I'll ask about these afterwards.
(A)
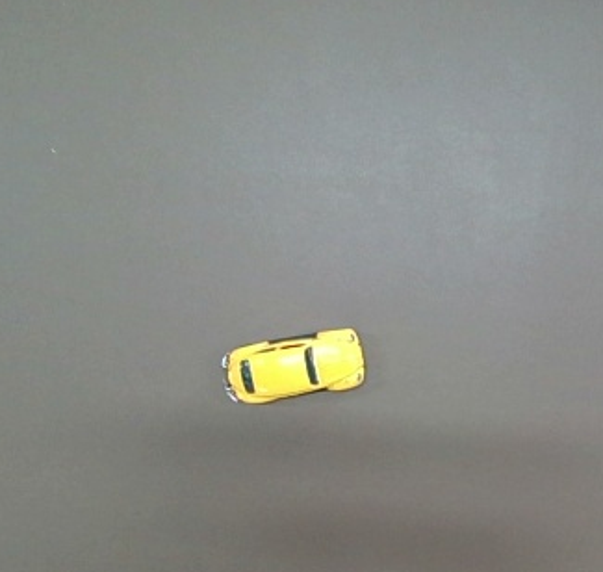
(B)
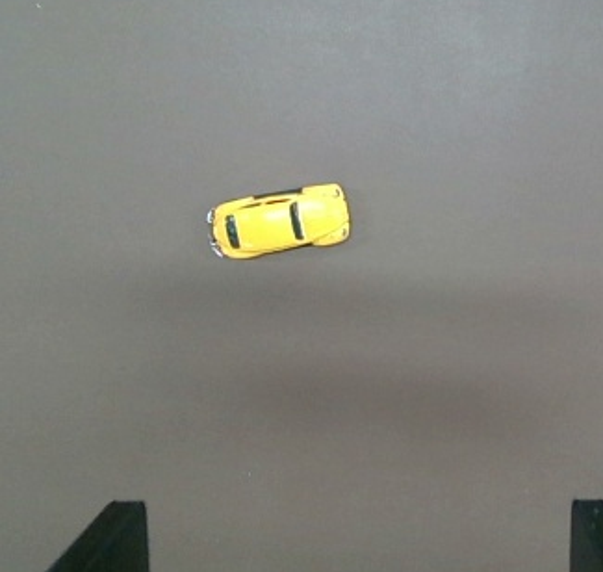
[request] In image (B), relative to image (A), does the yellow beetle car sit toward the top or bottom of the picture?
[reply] top
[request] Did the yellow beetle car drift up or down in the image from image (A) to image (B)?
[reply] up
